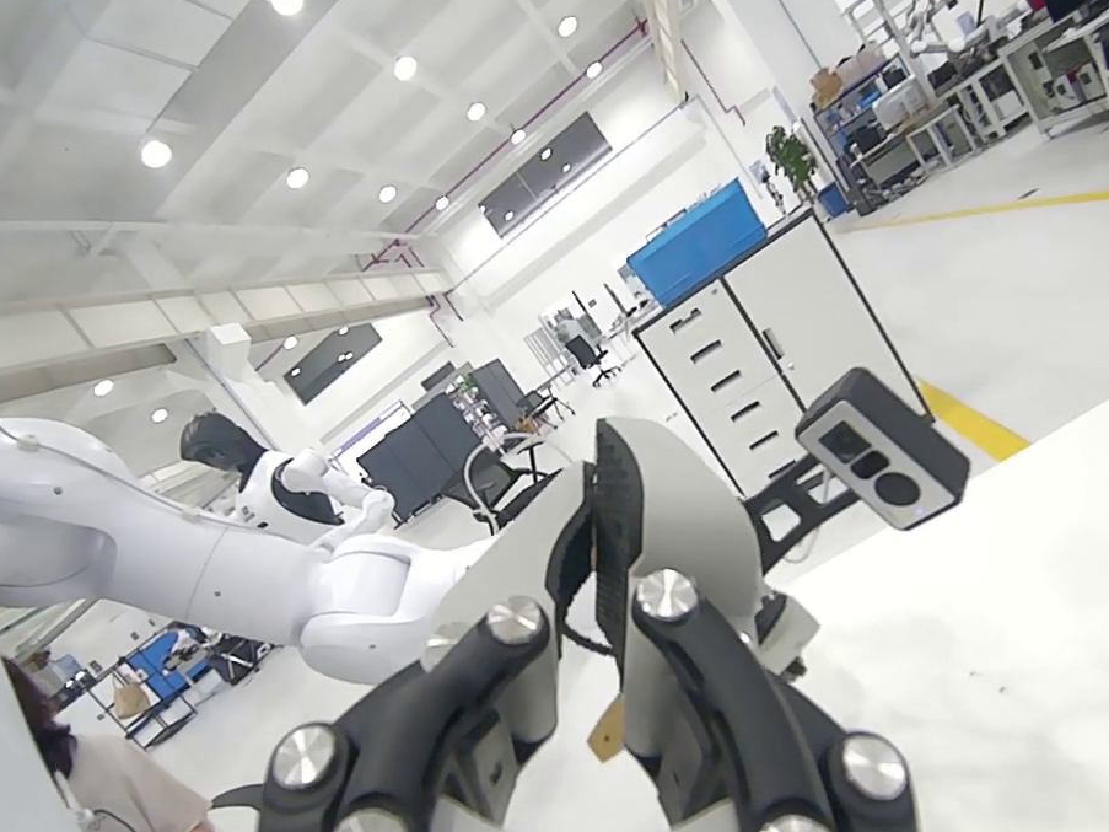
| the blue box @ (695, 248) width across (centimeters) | 22.6 |
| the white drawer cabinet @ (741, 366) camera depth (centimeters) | 212.7 |
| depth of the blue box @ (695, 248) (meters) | 1.858 |
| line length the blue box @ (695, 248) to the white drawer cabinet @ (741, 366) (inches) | 18.9 |
